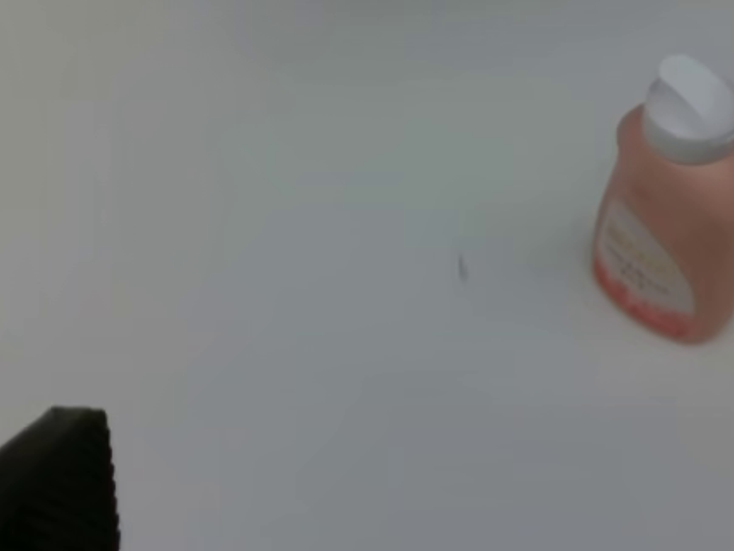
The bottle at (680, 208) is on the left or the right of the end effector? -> Hmm, right.
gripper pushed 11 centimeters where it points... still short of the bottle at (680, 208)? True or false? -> True.
